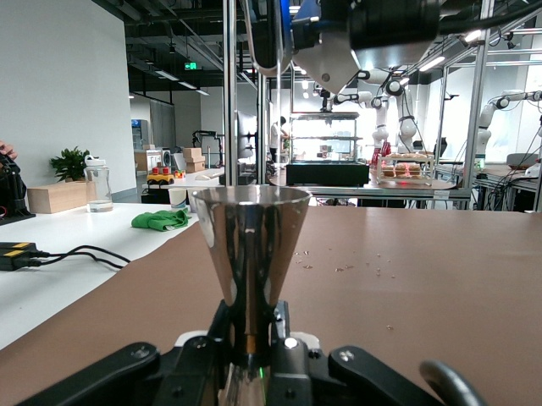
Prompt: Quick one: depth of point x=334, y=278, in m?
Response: About 0.605 m.

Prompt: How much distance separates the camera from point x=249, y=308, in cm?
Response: About 12.6 cm.

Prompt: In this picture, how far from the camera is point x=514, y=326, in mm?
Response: About 448 mm.

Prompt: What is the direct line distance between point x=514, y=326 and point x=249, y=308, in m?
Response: About 0.486 m.

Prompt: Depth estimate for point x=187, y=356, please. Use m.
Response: About 0.117 m.

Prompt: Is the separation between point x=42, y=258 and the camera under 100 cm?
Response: Yes.

